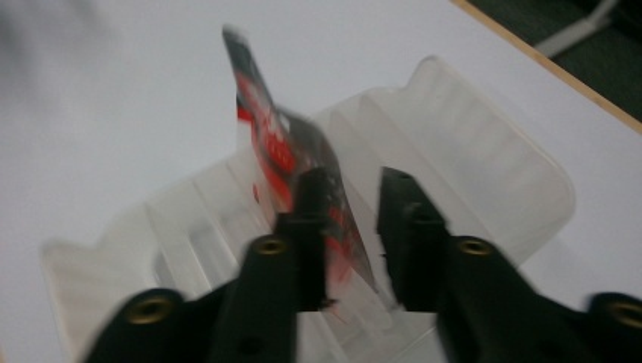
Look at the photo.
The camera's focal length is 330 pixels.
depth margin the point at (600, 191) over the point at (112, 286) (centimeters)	9.4
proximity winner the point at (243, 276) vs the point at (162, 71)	point at (243, 276)
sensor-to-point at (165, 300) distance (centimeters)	6.1
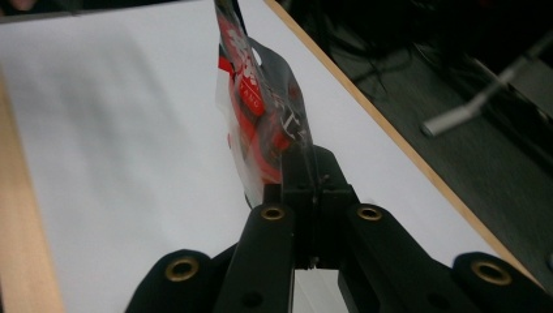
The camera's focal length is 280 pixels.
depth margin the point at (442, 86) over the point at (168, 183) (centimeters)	130.2
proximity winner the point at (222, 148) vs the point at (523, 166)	point at (222, 148)
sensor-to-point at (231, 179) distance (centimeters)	39.3
